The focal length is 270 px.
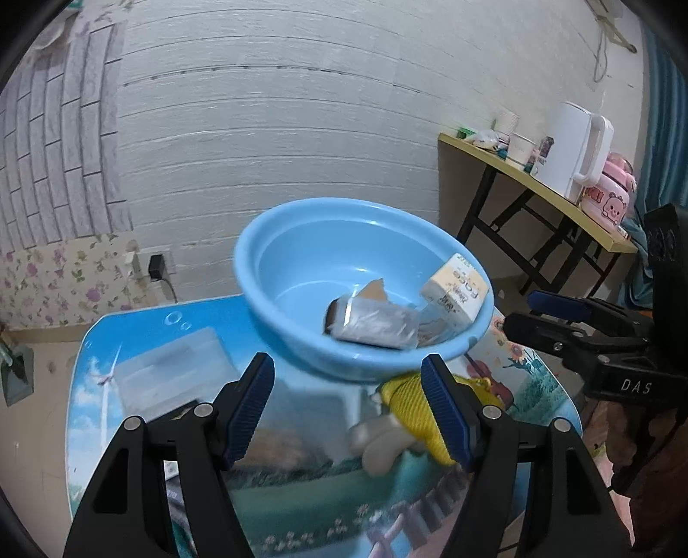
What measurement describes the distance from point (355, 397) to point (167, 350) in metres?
0.180

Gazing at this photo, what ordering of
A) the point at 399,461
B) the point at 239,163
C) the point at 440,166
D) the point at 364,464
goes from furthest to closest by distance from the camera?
the point at 440,166, the point at 239,163, the point at 399,461, the point at 364,464

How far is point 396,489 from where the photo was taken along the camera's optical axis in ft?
0.526

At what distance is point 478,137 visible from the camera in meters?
0.596

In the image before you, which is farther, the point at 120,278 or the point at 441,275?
the point at 120,278

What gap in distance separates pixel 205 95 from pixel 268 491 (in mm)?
688

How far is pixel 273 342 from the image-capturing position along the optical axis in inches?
10.33

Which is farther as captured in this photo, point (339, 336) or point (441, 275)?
point (441, 275)

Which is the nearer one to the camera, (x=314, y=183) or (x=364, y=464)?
(x=364, y=464)

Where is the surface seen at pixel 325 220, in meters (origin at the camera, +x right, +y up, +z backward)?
(-0.024, 0.077, -0.339)

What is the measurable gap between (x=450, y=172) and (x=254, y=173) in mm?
615

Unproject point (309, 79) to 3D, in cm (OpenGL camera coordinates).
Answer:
(-8.2, 46.8, -48.9)

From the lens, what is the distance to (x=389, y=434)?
168 millimetres

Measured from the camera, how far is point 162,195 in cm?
54.0

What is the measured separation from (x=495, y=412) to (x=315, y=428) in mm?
171

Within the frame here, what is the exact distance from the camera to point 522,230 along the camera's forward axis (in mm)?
1136

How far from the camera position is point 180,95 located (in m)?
0.402

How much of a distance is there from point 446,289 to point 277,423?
0.570 ft

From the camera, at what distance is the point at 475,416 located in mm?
67

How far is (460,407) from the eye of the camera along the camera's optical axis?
7.3 centimetres

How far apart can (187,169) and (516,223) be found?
53.40 inches

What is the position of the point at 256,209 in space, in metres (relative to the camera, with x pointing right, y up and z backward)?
(-0.235, 0.189, -0.672)

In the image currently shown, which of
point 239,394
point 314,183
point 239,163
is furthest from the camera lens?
point 314,183
